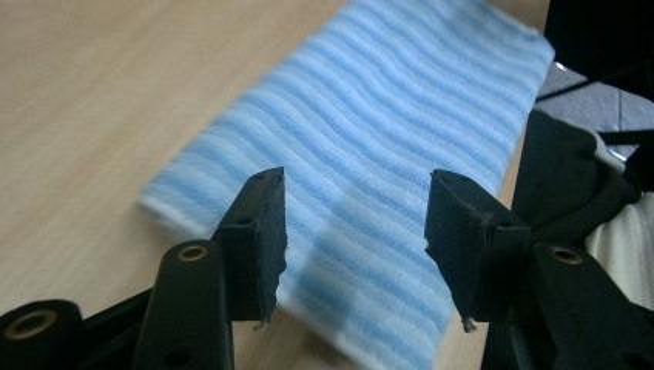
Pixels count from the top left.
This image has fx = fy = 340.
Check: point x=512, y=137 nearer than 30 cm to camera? Yes
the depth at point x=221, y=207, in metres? Depth: 0.157 m.
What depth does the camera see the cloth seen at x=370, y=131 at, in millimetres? 200 mm, roughly.
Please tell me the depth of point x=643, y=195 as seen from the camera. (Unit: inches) Looks like 10.3 in.
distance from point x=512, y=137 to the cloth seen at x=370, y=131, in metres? Roughly 0.092 m in a straight line.
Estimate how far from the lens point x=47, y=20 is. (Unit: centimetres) The depth is 18.7 cm.
